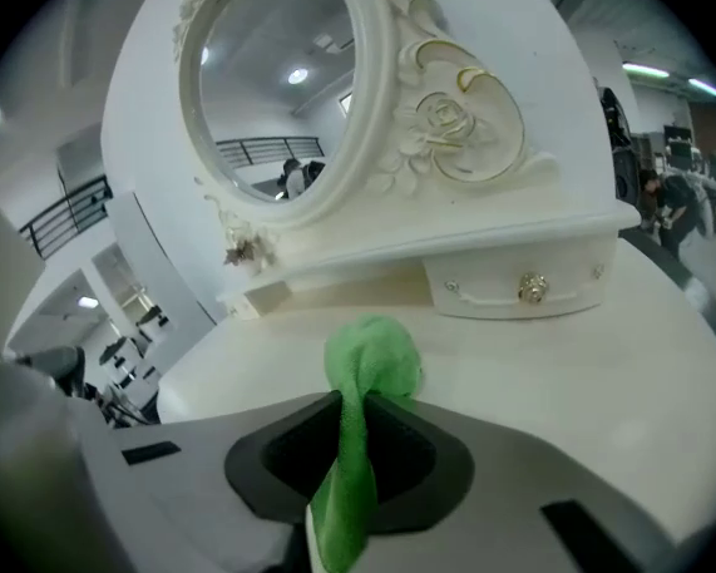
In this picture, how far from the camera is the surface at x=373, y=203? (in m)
Around 0.267 metres
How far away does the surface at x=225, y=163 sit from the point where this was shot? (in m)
Around 0.366 metres
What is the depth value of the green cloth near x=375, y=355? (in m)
Around 0.111 metres
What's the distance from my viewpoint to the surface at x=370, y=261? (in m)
Around 0.178 metres
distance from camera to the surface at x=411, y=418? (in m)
Around 0.071 metres
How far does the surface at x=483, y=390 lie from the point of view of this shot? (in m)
Around 0.109 metres
